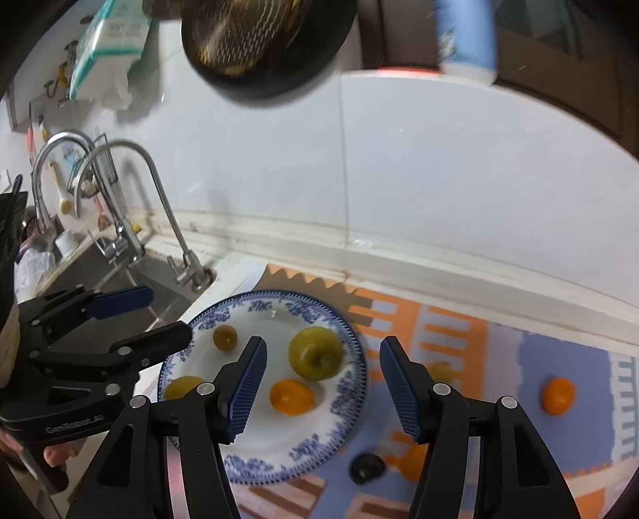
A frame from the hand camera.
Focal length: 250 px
Q1. Is the breadth of the yellow fruit located at (316,352) smaller than 2 centimeters? (yes/no)
A1. no

Q2. In this image, which is closer: the faucet located at (194,272) or the yellow fruit located at (316,352)?
A2. the yellow fruit

Q3. Say how far the faucet located at (194,272) is from the yellow fruit located at (316,352). No need to be exact.
A3. roughly 25 centimeters

